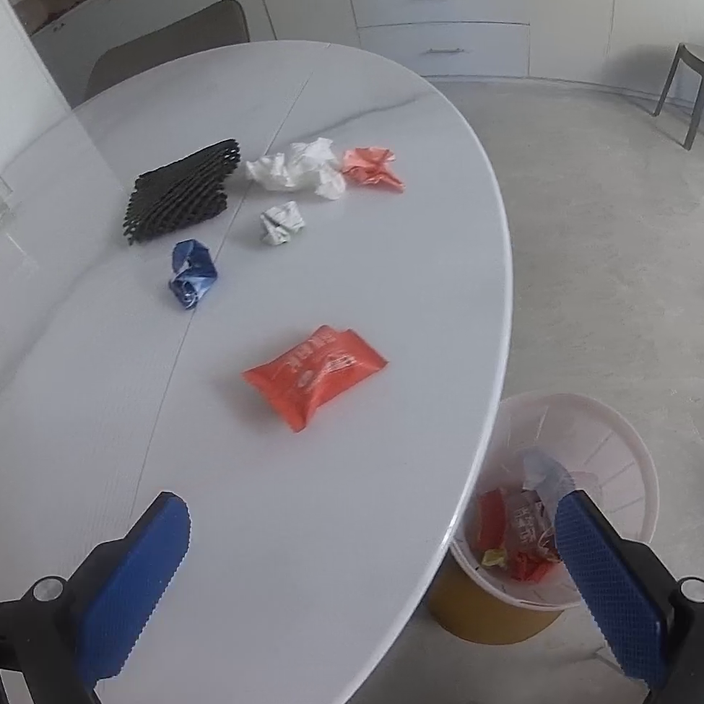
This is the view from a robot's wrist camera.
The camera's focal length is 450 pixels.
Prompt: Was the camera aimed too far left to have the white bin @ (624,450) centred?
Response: yes

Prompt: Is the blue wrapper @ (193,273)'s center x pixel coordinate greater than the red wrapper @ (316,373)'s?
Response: no

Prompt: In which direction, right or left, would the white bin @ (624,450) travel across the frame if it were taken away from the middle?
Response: right

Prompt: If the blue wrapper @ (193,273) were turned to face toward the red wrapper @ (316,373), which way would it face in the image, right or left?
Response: right

